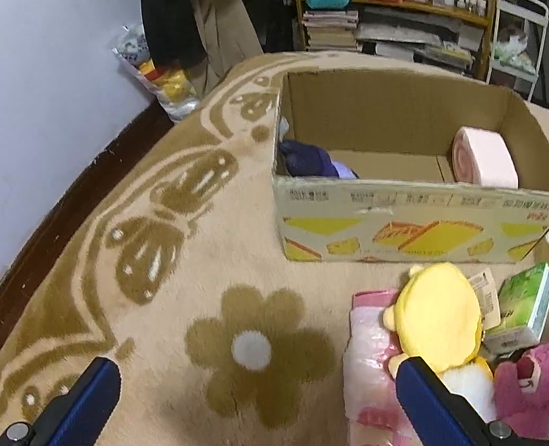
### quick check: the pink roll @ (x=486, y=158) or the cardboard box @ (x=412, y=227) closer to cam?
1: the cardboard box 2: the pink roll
1: the cardboard box

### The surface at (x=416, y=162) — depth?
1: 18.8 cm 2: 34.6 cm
2: 34.6 cm

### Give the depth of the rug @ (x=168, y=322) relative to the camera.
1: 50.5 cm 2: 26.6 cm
2: 26.6 cm

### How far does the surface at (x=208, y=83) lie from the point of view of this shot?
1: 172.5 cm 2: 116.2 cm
2: 116.2 cm

